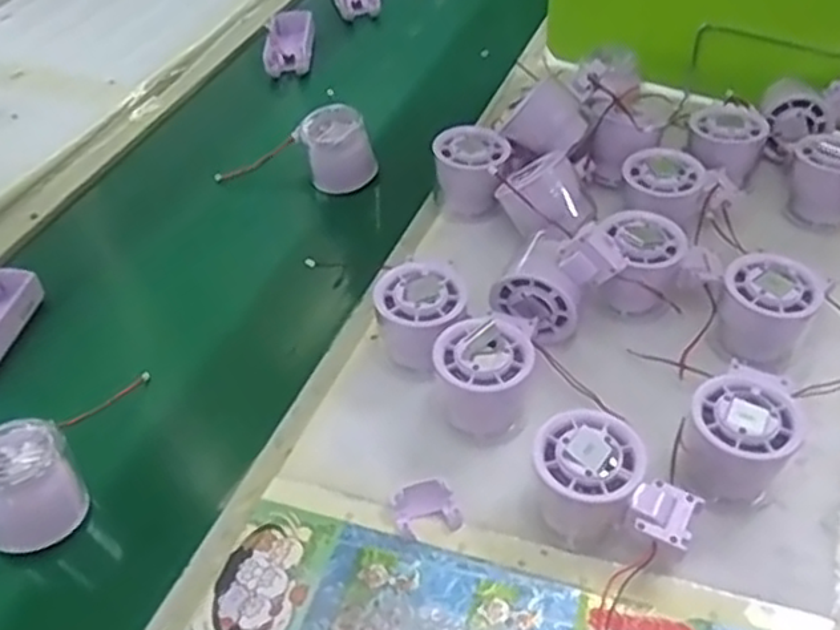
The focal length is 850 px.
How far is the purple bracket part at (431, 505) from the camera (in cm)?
47.8
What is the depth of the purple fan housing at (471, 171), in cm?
67.6
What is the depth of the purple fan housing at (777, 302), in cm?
55.2
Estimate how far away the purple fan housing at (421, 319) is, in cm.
55.9
